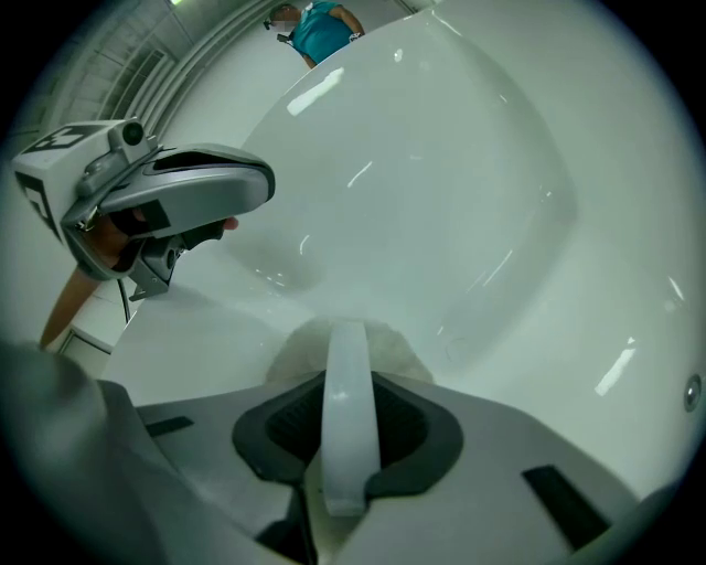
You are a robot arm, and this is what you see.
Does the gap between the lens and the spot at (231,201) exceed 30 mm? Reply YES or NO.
YES

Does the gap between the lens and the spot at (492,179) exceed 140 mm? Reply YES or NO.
YES

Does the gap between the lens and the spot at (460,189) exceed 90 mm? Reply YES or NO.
YES

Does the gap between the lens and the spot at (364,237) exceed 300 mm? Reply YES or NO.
NO

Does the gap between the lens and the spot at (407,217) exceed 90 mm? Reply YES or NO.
YES

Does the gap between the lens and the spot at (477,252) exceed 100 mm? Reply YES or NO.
YES

